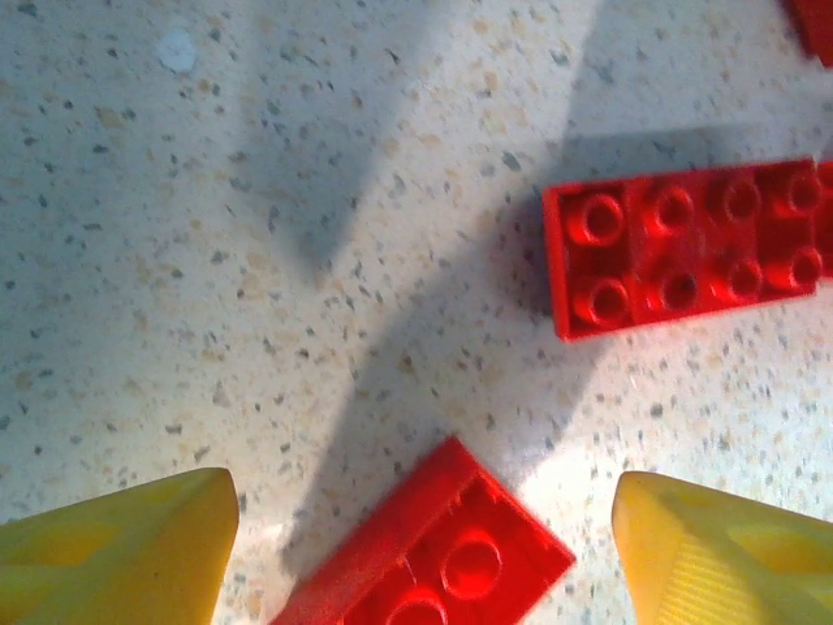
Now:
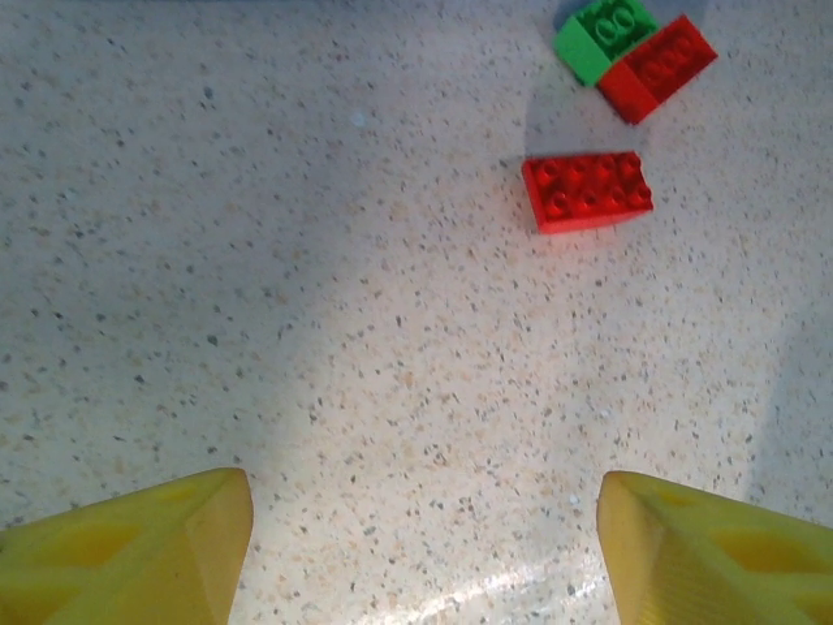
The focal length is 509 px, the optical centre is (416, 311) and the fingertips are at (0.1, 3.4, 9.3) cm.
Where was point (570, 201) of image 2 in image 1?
[634, 291]
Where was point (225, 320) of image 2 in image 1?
out of view
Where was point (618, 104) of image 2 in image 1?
[800, 9]
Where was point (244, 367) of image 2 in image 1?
out of view
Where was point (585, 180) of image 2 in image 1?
[679, 242]
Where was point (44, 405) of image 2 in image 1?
out of view
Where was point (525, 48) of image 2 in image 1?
out of view
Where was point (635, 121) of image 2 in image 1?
[827, 58]
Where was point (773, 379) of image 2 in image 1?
out of view
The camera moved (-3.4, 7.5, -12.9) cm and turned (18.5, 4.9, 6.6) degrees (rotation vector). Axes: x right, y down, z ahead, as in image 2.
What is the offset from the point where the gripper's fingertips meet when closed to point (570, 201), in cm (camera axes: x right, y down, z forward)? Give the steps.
Same point in image 1: (634, 291)
Lens distortion: small
With the camera's turn undone = (634, 291) rotated by (-18.5, -4.9, -6.6) degrees = (596, 434)
Disparity in y = 434 - 201 = 233 px
Pixels from centre = 434 - 311 = 123 px
Depth = (focal length · move down - pixels from centre · move ahead) / disparity = (509 · 7.5 - 123 · (-12.9)) / 233 = (3817.5 - (-1586.7)) / 233 = 5404.2 / 233 = 23.2 cm
Right of the camera = (x - centre x) · depth / focal length = (570 - 416) · 23.2 / 509 = 7.0 cm
Down from the camera = (y - centre y) · depth / focal length = (201 - 311) · 23.2 / 509 = -5.0 cm
Offset = (right, down, depth) - fingertips = (7.0, -5.0, 23.2) - (0.1, 3.4, 9.3) = (6.9, -8.4, 13.9) cm
Between the fingers? no
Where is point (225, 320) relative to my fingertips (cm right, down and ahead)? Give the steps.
Same point in image 1: out of view, so can't triangulate
Depth by eye ≈ 19.2 cm
Right of the camera = (x - centre x) · depth / focal length = (225 - 416) · 19.2 / 509 = -7.2 cm
Down from the camera = (y - centre y) · depth / focal length = (320 - 311) · 19.2 / 509 = 0.3 cm
Offset = (right, down, depth) - fingertips = (-7.2, 0.3, 19.2) - (0.1, 3.4, 9.3) = (-7.3, -3.1, 9.9) cm
Between the fingers? no
